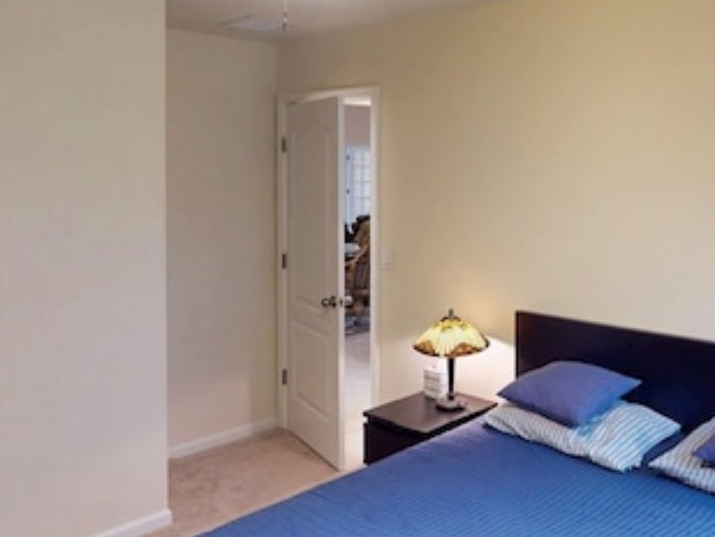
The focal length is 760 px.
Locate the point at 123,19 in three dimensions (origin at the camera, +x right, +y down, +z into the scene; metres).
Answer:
(-0.95, -1.03, 3.43)

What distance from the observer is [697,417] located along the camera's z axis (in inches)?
104

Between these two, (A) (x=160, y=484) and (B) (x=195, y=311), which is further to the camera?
(B) (x=195, y=311)

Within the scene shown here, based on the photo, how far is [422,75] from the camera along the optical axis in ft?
12.4

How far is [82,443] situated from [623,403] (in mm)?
2283

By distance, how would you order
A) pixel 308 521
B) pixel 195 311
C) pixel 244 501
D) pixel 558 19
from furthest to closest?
pixel 195 311, pixel 244 501, pixel 558 19, pixel 308 521

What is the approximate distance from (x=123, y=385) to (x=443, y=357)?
142 cm

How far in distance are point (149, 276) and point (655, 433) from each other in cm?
228

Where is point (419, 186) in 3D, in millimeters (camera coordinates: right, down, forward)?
(326, -410, 3834)

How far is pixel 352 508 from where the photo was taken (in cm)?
224

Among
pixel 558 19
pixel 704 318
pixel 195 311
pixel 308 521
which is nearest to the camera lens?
pixel 308 521

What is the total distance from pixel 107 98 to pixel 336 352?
1.68 meters

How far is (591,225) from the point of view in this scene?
3.06 metres

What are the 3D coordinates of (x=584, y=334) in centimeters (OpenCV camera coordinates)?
(95, 27, 305)

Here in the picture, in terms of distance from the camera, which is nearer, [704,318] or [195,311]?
[704,318]

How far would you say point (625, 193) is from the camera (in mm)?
2927

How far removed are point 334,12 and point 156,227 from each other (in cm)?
134

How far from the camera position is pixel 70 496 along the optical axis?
3.38 metres

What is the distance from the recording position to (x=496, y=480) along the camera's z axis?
7.91 feet

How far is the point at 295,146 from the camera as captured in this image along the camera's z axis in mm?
4614

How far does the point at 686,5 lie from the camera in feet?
8.88

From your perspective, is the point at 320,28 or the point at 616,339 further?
the point at 320,28

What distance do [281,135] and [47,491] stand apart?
2.40 meters
